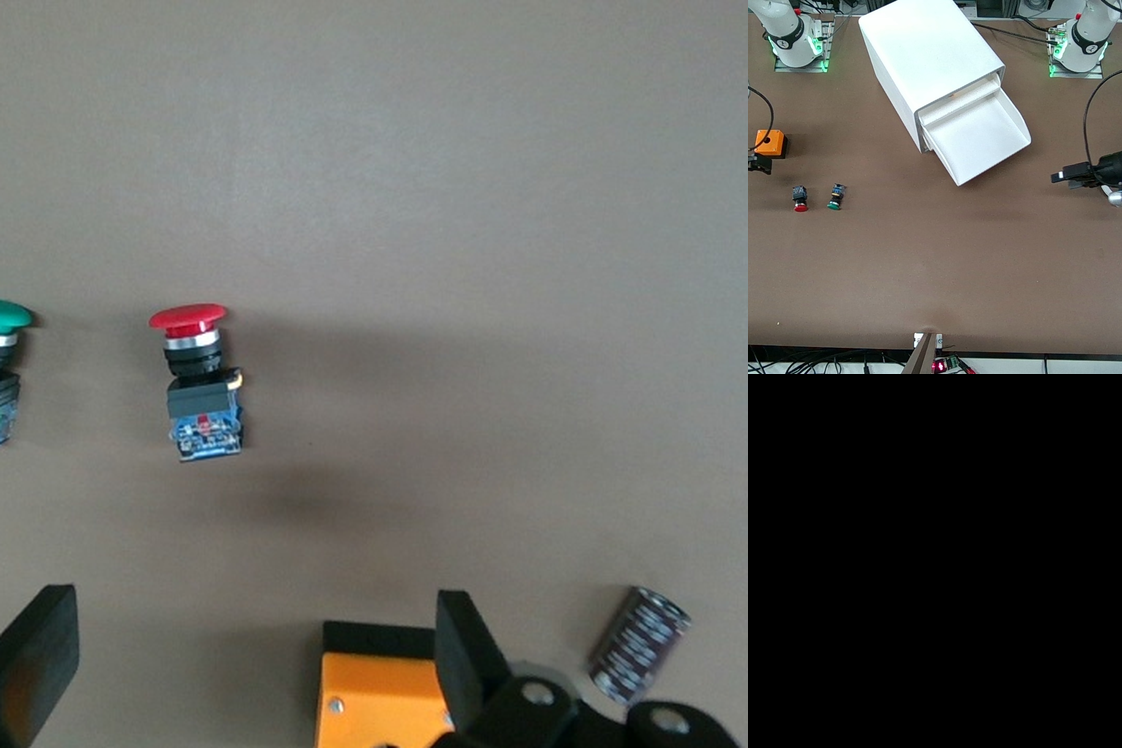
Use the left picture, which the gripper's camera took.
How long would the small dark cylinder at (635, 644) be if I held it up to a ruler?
6.6 centimeters
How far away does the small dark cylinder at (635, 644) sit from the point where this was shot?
34.6 centimeters
